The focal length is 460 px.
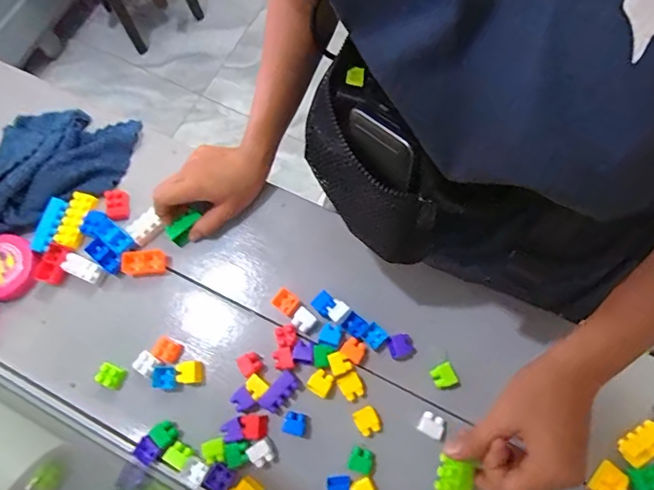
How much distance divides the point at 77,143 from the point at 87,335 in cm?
21.4

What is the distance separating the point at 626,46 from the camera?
158 millimetres

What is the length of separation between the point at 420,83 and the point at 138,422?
40.3cm

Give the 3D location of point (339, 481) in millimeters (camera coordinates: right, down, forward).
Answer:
(11, 210, 405)

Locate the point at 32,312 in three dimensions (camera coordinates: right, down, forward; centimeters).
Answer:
(-30.6, 7.0, 47.4)

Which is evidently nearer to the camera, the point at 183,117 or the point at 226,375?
the point at 226,375

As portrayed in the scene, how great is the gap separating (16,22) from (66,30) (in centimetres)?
20.9

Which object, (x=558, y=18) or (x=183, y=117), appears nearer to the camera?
(x=558, y=18)

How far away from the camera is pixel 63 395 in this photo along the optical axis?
451 millimetres

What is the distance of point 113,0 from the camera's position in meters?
1.46

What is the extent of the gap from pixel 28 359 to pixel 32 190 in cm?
17.7

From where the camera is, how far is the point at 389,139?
277 millimetres

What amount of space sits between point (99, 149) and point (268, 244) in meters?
0.22

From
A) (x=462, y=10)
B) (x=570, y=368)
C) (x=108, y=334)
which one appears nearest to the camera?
(x=462, y=10)

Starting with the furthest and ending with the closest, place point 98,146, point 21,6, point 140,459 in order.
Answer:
point 21,6 → point 98,146 → point 140,459

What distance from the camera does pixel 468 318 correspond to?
46.6 cm

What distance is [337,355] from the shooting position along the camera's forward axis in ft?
1.42

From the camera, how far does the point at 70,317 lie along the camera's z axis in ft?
1.55

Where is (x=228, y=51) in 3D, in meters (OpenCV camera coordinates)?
(-0.334, -0.658, 1.553)

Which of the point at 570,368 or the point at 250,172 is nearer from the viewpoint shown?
the point at 570,368

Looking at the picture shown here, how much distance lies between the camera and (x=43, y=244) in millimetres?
476

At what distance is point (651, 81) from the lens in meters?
0.16

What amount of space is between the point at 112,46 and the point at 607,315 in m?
1.79
